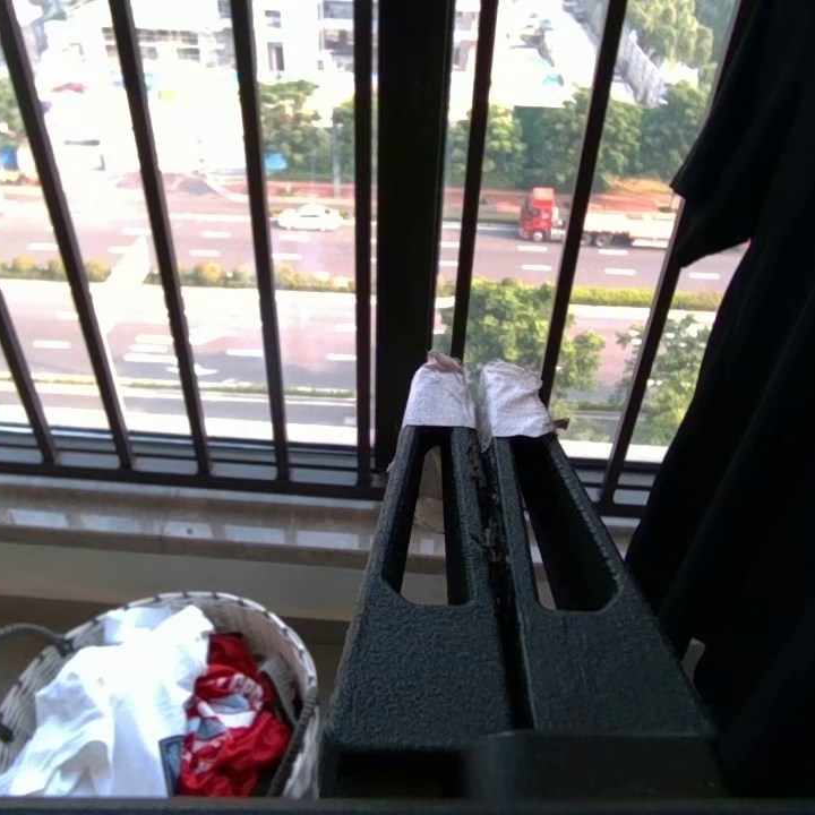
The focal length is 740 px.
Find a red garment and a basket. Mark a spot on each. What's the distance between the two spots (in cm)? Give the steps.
Red garment: pixel (238, 737), depth ≈ 58.0 cm
Basket: pixel (238, 615), depth ≈ 68.6 cm
Gap across the image ≈ 7.2 cm
Depth gap = 68.6 - 58.0 = 10.6 cm
Straight-line distance = √(gap across the image² + depth gap²) = √(7.2² + 10.6²) = 12.8 cm
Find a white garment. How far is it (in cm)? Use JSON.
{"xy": [117, 694], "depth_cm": 54.2}
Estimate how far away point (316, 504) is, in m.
1.236
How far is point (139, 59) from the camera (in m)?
0.824
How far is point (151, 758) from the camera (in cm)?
52.5
